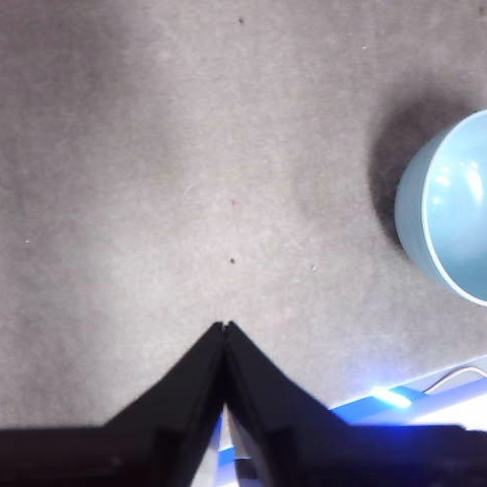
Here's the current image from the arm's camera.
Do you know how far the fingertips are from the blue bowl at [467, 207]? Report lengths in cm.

approximately 28.1 cm

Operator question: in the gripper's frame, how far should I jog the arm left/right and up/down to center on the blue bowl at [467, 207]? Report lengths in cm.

17.5 cm to the right and 2.2 cm down

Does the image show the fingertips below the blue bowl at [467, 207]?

yes

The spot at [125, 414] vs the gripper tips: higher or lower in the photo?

lower

